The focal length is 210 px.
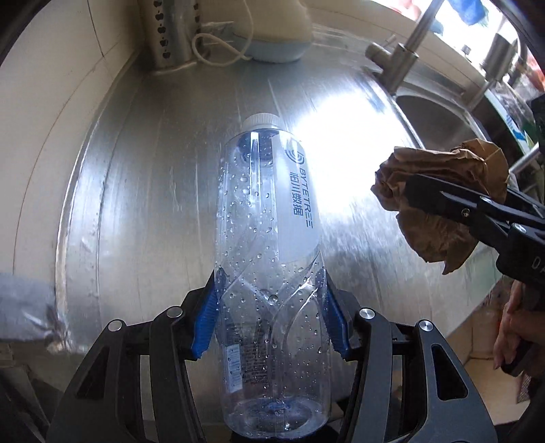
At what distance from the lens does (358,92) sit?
0.892ft

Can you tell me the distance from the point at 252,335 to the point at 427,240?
0.391 ft

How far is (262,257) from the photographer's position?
0.10m

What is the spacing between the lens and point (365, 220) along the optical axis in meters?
0.19

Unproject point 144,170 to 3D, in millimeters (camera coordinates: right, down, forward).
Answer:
(-130, -55, 187)

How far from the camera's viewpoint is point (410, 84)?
0.33 m

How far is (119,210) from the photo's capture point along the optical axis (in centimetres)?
17.0

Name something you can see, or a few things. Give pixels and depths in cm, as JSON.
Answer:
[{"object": "white label", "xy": [296, 227], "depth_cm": 10.2}, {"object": "paper", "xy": [437, 233], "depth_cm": 10.2}, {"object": "brushed stainless-steel worktop", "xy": [143, 190], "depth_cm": 18.0}]

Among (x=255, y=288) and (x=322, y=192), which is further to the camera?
(x=322, y=192)

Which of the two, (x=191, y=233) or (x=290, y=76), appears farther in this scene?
(x=290, y=76)

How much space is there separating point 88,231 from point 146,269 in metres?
0.07

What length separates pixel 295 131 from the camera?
0.22m

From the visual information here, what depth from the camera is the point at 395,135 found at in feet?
0.80

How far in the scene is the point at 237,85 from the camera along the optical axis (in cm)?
24.4

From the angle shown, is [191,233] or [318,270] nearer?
[318,270]

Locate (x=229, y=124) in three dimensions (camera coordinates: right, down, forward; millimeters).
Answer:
(-45, -112, 218)

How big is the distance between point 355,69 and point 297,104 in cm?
21.4

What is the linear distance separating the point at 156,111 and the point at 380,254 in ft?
1.02
